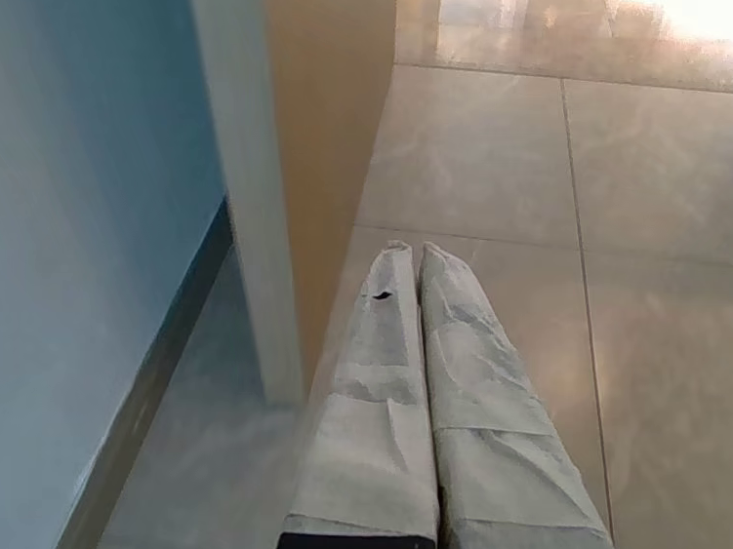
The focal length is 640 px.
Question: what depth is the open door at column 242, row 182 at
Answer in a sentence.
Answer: The distance from the camera to the open door at column 242, row 182 is 60.3 cm.

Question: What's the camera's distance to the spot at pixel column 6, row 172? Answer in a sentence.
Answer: Looking through the camera, the spot at pixel column 6, row 172 is about 53.7 cm away.

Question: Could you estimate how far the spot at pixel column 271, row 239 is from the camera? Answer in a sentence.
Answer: The image puts the spot at pixel column 271, row 239 at a depth of 65.3 cm.

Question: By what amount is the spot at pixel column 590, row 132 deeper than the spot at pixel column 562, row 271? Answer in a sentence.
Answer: Relative to the spot at pixel column 562, row 271, the spot at pixel column 590, row 132 is further back by 31.0 cm.

